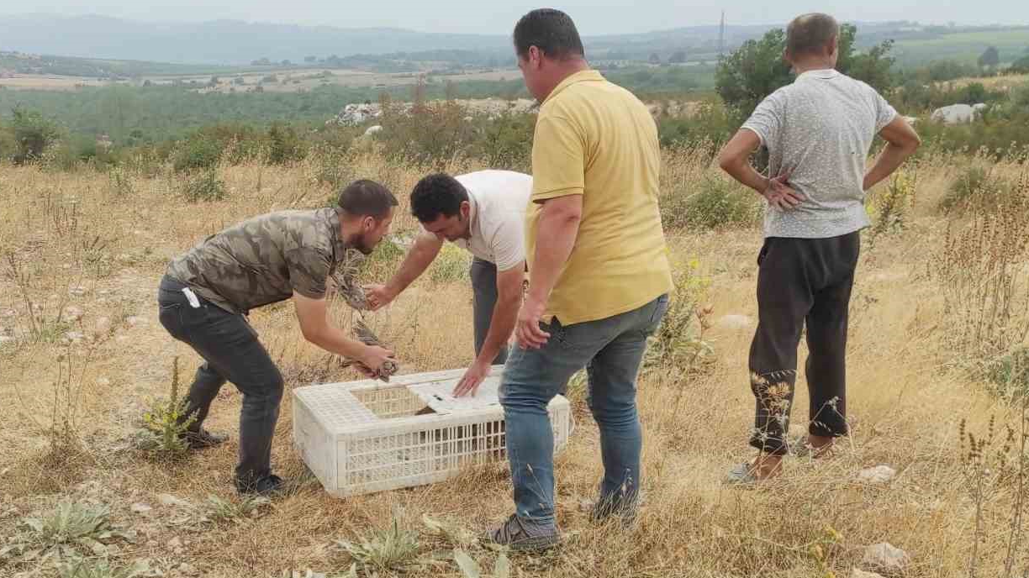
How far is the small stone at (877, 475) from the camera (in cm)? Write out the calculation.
Endpoints: (858, 475), (896, 473)
Physical size ≈ 15.3 cm
Apparent size = √((896 - 858)² + (475 - 473)²) = 38 px
Focal length ≈ 850 px
Depth = focal length · physical size / apparent size = 850 · 15.3 / 38 = 342.2 cm
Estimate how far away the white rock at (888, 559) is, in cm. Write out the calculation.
Endpoints: (863, 550), (908, 565)
Physical size ≈ 15.1 cm
Apparent size = √((908 - 863)² + (565 - 550)²) = 47 px
Depth = focal length · physical size / apparent size = 850 · 15.1 / 47 = 273.1 cm
